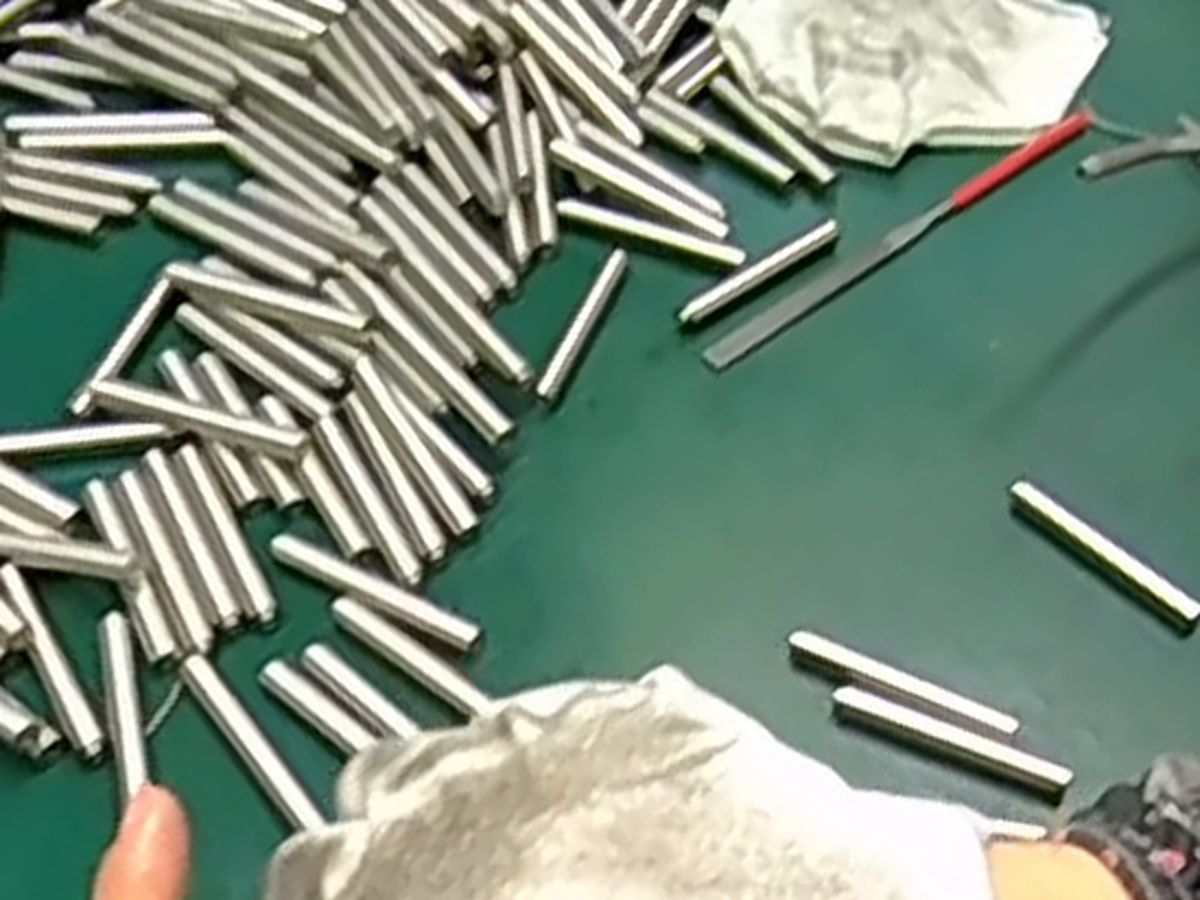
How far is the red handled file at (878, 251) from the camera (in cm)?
50.7
